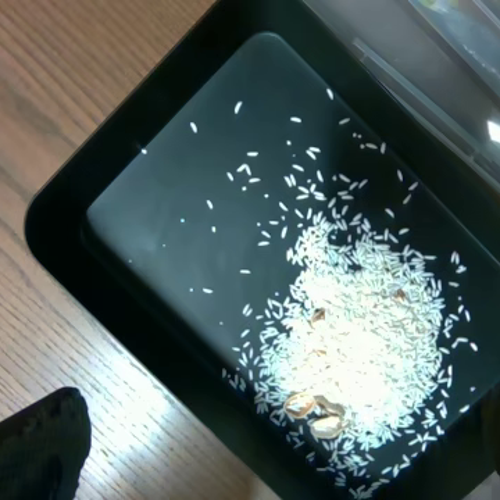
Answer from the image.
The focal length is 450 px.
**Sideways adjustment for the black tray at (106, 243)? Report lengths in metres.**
0.107 m left

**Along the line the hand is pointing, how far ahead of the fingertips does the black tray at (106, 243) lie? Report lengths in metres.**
0.175 m

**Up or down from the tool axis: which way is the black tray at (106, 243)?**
down

